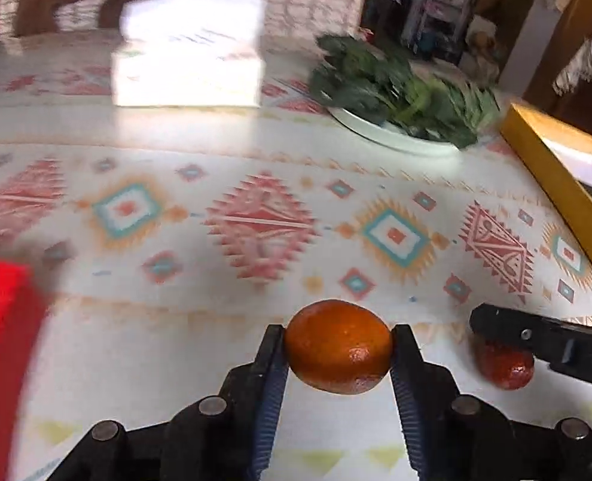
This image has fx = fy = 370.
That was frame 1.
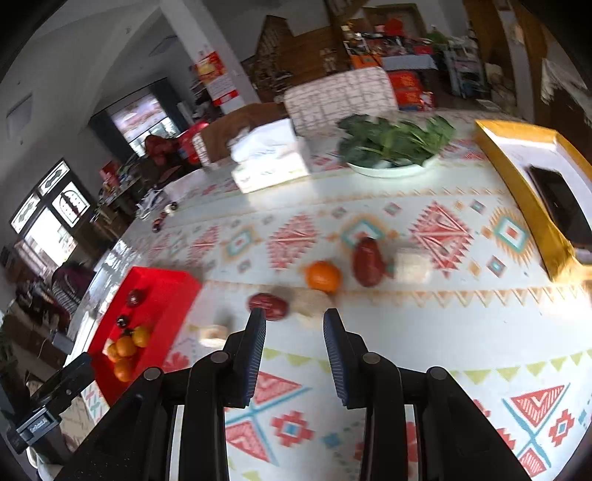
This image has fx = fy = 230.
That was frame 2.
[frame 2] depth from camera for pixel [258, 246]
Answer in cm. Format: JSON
{"result_cm": 31.6}
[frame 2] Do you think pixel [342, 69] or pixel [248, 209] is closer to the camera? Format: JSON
{"result": "pixel [248, 209]"}
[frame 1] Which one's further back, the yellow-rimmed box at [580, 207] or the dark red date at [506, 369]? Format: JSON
{"result": "yellow-rimmed box"}
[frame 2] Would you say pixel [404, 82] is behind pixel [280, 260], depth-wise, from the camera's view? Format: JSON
{"result": true}
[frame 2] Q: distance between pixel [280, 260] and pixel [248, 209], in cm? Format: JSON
{"result_cm": 16.8}
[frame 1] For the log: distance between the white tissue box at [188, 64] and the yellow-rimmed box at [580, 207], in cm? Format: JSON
{"result_cm": 40.3}
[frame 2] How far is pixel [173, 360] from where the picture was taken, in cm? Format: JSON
{"result_cm": 24.0}
